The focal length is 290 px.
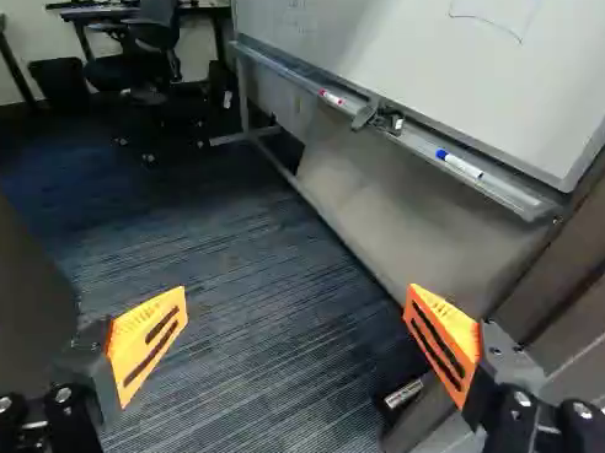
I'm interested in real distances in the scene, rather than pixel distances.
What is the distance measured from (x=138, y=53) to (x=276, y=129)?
39.82 inches

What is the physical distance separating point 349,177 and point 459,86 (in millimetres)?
687

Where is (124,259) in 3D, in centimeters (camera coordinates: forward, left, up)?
(128.8, 80.6, -15.1)

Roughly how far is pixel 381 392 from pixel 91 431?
102.7 centimetres

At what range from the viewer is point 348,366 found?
3.280ft

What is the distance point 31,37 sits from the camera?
219.4 centimetres

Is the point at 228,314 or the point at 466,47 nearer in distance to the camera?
the point at 466,47

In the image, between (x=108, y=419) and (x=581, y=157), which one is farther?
(x=581, y=157)

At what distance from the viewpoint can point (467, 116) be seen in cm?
67.5

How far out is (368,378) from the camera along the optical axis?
38.32 inches

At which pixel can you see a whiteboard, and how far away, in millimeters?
[401,20], 743 millimeters

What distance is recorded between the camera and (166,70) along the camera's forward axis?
69.47 inches

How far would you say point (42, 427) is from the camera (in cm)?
9.4

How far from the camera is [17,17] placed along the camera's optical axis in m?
2.084

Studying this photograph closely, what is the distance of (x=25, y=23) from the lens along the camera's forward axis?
6.982ft

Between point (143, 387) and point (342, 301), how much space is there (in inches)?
29.96

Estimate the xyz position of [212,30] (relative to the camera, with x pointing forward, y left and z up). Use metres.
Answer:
(2.822, 0.887, 1.928)
